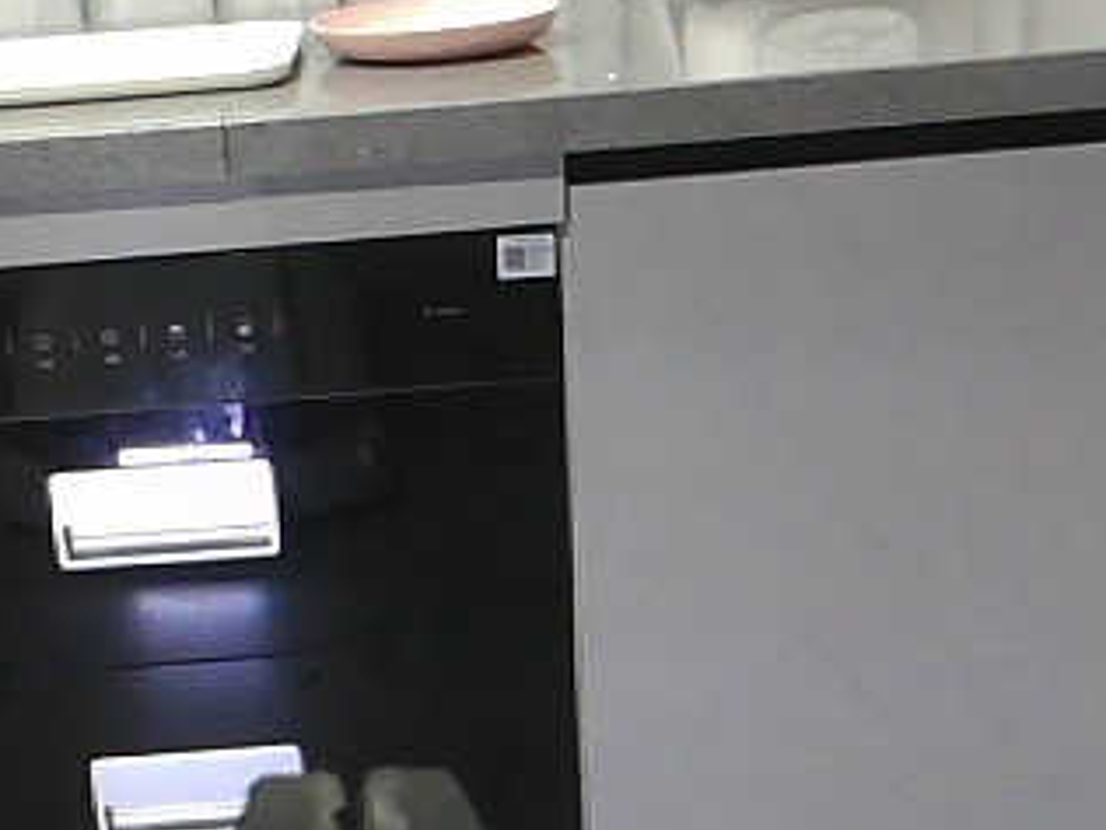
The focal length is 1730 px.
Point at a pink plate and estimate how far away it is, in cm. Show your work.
Position in the image: (369, 40)
Edges: (309, 28), (547, 28)
Size in pixels = 547 - 309 = 238 px
True size ≈ 19.2 cm
Distance from the camera = focal length * true size / size in pixels = 1730 * 19.2 / 238 = 139.6 cm
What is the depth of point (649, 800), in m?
1.365
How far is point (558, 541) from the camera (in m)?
1.282
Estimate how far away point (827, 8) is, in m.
1.402
